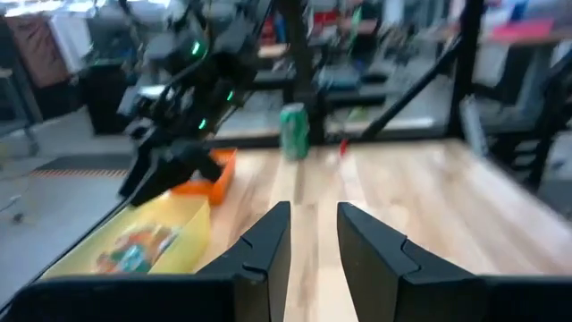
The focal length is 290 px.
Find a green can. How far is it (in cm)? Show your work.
Location: (295, 126)
Edge pixels: (293, 104), (295, 159)
Apparent size = √((295 − 293)² + (159 − 104)²) = 55 px
True size ≈ 13.2 cm
Depth = focal length × true size ÷ apparent size = 290 × 13.2 ÷ 55 = 69.6 cm
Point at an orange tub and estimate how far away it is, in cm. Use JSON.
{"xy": [217, 191], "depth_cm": 53.5}
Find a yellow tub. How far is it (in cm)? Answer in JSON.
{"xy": [175, 210], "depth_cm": 46.2}
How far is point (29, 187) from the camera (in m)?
2.90
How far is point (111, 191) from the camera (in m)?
2.65
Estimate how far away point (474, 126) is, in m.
0.67
